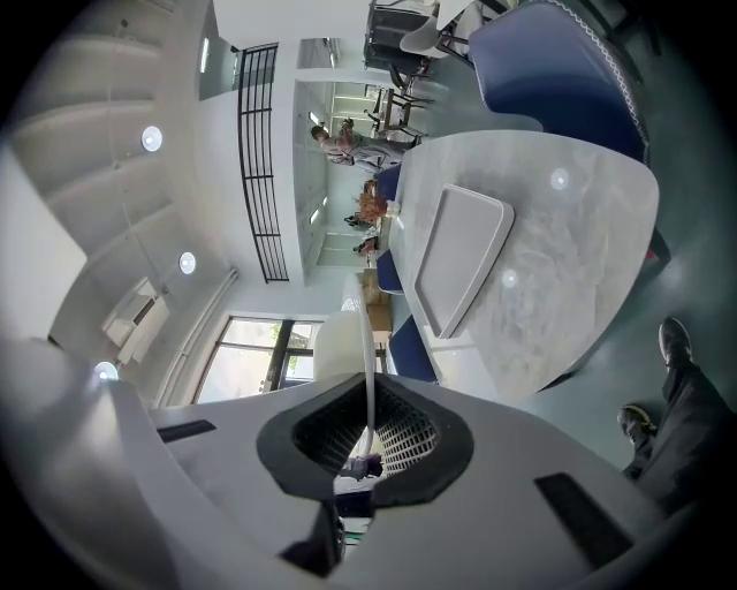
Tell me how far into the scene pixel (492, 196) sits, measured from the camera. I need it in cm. That's 29.4 cm.
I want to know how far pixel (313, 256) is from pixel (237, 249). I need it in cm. 234.6 cm
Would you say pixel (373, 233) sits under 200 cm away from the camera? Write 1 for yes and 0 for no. 0
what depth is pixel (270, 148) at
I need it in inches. Its depth is about 109.3 in.
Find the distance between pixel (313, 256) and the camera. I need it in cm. Maybe 562.3 cm.
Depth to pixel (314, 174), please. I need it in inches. I'd estimate 184.3 in.
